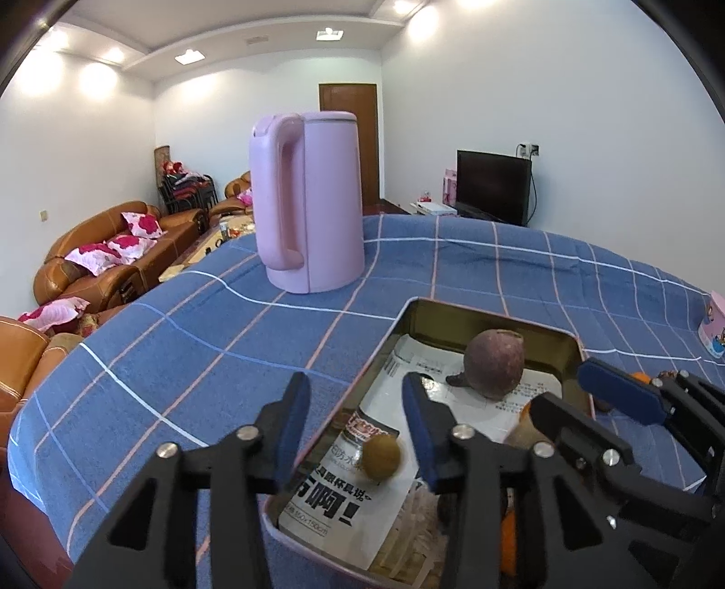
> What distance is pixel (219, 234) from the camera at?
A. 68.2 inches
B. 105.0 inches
A
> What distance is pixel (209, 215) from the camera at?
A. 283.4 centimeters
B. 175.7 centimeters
A
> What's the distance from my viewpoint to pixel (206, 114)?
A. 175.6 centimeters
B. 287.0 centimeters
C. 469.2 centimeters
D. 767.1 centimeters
B
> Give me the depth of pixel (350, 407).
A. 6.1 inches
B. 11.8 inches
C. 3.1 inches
A
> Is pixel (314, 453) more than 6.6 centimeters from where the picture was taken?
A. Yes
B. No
A
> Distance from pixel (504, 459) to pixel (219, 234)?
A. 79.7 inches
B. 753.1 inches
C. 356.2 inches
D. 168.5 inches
A
